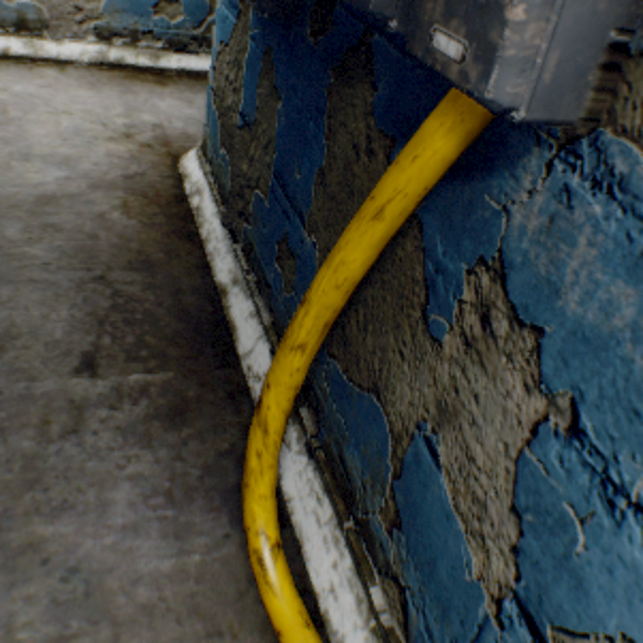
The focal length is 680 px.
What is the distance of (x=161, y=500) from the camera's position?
193cm

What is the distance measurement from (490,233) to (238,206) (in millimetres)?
1735

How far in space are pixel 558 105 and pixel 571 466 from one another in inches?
19.8

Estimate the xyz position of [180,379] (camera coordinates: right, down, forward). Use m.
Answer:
(-0.46, 0.17, 2.31)

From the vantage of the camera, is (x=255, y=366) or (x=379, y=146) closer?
(x=379, y=146)

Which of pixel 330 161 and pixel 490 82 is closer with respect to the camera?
pixel 490 82

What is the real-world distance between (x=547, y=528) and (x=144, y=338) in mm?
1684

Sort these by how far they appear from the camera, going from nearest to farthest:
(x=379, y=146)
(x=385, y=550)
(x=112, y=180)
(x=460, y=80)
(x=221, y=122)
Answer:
(x=460, y=80) → (x=379, y=146) → (x=385, y=550) → (x=221, y=122) → (x=112, y=180)

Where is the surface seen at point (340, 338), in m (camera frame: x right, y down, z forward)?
(0.05, 0.03, 1.78)

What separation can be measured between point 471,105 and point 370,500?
1.00 metres

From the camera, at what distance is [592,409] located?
95 cm

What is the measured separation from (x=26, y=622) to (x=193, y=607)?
361 mm

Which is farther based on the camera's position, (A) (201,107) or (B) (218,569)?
(A) (201,107)

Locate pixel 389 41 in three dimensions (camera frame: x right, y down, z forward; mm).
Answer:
(150, -617, 1420)

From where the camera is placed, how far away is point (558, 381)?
3.33 ft

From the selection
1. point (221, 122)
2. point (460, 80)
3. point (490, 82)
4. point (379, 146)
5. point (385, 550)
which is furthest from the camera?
point (221, 122)

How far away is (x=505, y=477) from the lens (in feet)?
3.80

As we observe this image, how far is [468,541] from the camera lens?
4.19 feet

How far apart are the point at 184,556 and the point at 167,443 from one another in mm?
370

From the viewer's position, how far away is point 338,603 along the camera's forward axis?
5.61 feet

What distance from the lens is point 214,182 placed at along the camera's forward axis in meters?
3.12

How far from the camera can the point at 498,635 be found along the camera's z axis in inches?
47.7

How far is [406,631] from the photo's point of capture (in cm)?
153
